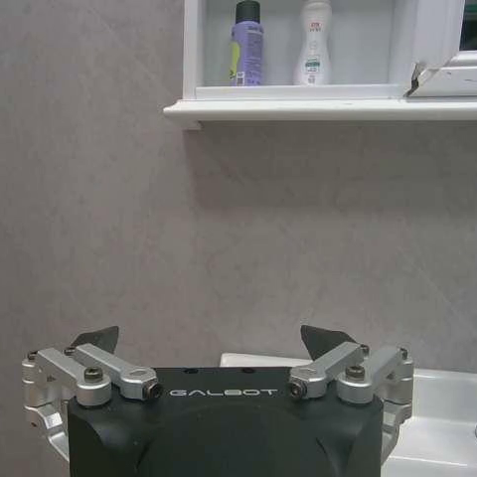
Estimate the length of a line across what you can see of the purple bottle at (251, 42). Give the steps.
Actual size: about 4.2 cm
Opposite edges: (231, 42), (262, 43)
Apparent size = sqrt((262 - 231)^2 + (43 - 42)^2) = 31 px
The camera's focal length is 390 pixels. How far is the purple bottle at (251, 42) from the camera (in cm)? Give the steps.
Depth = focal length * actual size / apparent size = 390 * 4.2 / 31 = 52.8 cm
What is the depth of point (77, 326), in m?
0.71
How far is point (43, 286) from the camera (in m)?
0.71
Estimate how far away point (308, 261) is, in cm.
62.2
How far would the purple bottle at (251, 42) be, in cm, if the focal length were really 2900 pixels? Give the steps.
Depth = focal length * actual size / apparent size = 2900 * 4.2 / 31 = 392.9 cm
